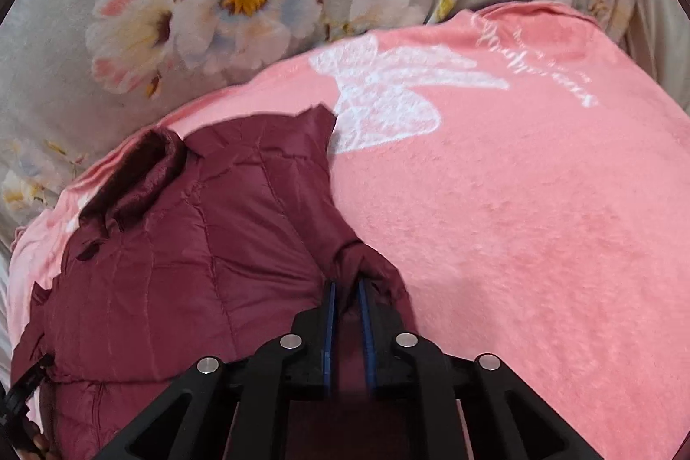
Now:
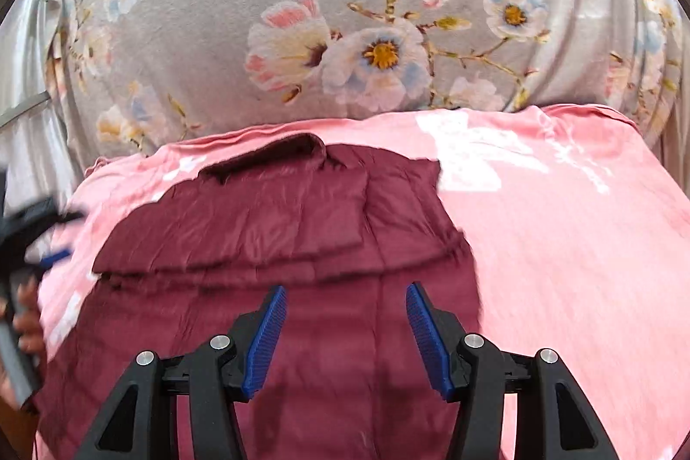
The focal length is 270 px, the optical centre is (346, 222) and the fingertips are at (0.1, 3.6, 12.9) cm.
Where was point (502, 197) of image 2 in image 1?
[447, 139]
